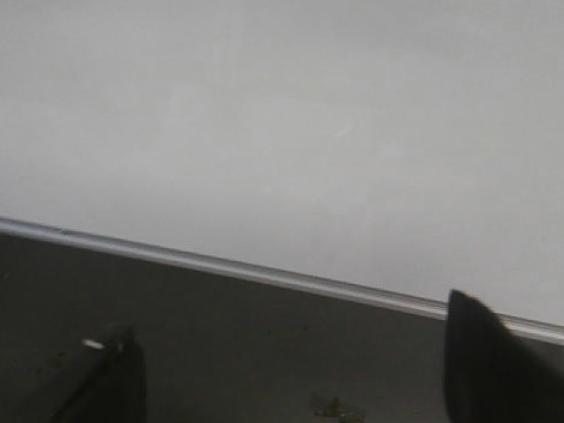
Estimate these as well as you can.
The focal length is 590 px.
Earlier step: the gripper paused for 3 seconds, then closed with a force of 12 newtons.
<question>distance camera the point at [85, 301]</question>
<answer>About 1190 mm.</answer>
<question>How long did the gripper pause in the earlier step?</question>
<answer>The gripper paused for 3 seconds.</answer>
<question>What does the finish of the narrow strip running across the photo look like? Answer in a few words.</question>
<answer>shiny and metallic</answer>
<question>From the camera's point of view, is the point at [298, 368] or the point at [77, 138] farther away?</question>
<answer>The point at [298, 368] is further away.</answer>
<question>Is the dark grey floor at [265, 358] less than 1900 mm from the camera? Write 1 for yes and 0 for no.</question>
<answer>1</answer>
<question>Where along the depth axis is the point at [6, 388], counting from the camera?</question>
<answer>Roughly 1147 mm.</answer>
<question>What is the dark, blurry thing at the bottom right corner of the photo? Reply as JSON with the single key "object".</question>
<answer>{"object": "gripper finger"}</answer>
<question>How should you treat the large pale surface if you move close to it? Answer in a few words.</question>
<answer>Touch lightly, avoid scratching it</answer>
